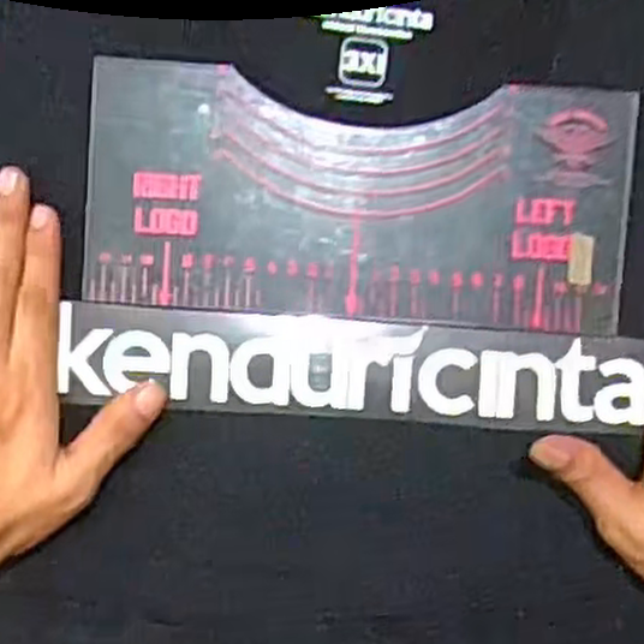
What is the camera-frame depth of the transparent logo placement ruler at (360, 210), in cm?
43.9
